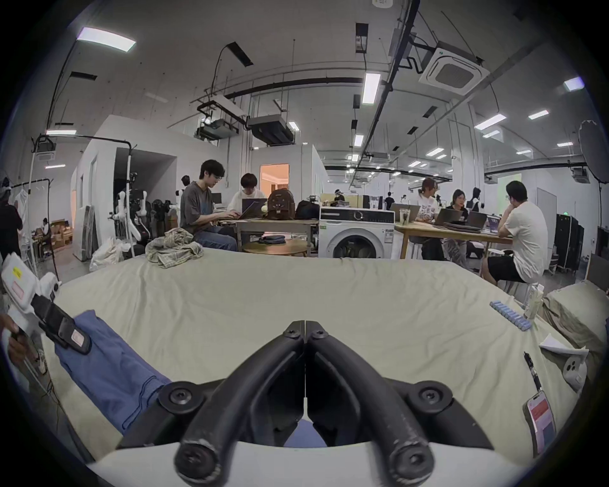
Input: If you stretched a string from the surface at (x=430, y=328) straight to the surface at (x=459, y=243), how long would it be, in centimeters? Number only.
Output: 224.1
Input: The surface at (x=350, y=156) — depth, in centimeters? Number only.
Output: 730.4
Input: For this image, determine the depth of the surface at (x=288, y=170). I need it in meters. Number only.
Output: 6.047
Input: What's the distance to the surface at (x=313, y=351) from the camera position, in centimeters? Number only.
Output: 7.9
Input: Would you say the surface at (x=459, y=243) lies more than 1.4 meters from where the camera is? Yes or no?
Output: Yes
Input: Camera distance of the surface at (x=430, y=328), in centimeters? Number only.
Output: 35.2
